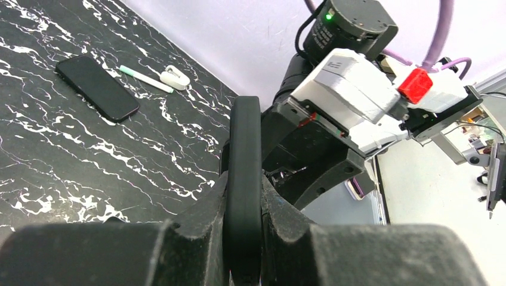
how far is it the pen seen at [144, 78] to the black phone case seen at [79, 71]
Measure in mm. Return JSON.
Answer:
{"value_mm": 131}
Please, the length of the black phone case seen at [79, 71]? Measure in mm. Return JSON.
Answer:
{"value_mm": 155}
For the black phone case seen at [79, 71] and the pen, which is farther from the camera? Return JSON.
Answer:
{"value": "pen"}
